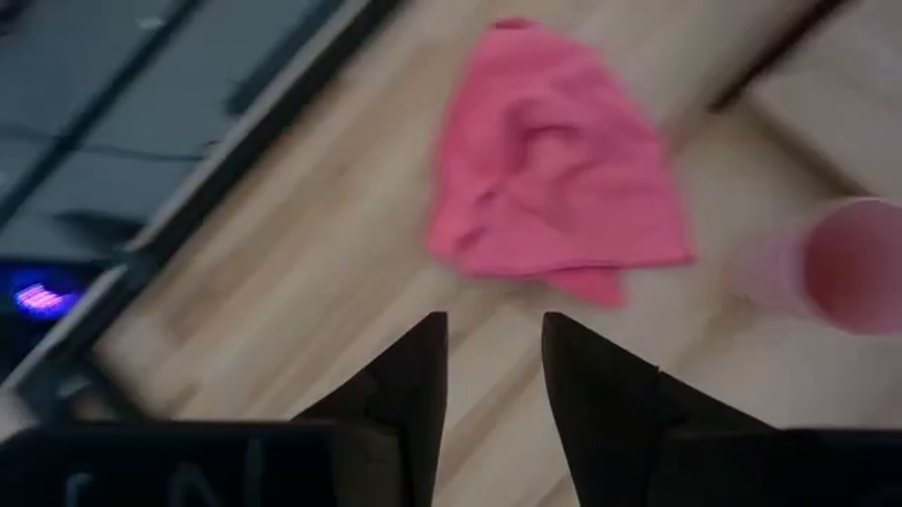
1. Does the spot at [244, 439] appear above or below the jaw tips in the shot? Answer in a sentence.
In the shot, the spot at [244, 439] is below the jaw tips.
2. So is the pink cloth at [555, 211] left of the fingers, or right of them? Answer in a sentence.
Relative to the gripper, the pink cloth is on the right.
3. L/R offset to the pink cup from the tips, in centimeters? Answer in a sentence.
The TCP must translate sideways to align with the pink cup, by 25.7 centimeters right.
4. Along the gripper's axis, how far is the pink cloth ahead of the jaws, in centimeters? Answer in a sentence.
Ignoring sideways offset, the pink cloth is ahead of the fingertips along the tool axis by 25.9 centimeters.
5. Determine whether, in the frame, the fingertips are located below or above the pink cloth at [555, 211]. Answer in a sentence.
In the frame, the fingertips are below the pink cloth at [555, 211].
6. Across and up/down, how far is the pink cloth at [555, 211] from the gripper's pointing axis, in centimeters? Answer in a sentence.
Aligning the claw with the pink cloth at [555, 211] in the tool frame takes 7.0 centimeters right and 3.4 centimeters down.
